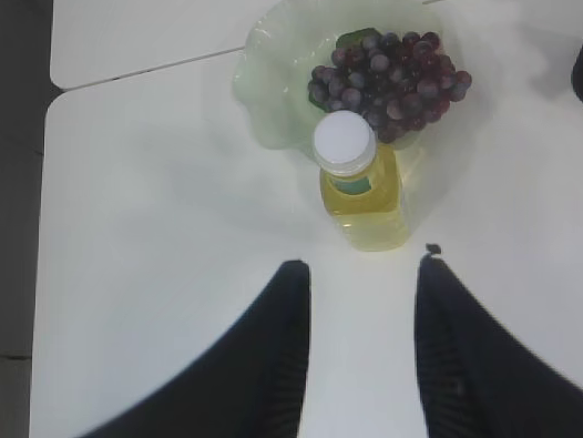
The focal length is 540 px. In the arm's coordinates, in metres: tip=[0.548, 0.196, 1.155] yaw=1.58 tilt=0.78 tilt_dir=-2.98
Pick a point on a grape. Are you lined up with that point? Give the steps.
Grape: pixel (391, 83)
Spot straight below the gripper: (422, 371)
Offset right in the picture ~ -0.017 m
Offset up in the picture ~ 0.249 m
Picture right, in the arm's axes = (cos(yaw), sin(yaw)) = (cos(1.58), sin(1.58)) = (-0.009, 1.000)
Picture up, in the arm's axes = (-sin(yaw), cos(yaw)) = (-1.000, -0.009)
Move = offset right * picture right + offset up * picture up = -0.017 * (-0.009, 1.000) + 0.249 * (-1.000, -0.009) = (-0.249, -0.019) m
Goal = tip + move = (0.548, 0.196) + (-0.249, -0.019) = (0.299, 0.177) m
Distance to move = sqrt((-0.249)**2 + (-0.019)**2) = 0.250 m
Lined up (within 0.02 m)? 0.250 >= 0.02, so no
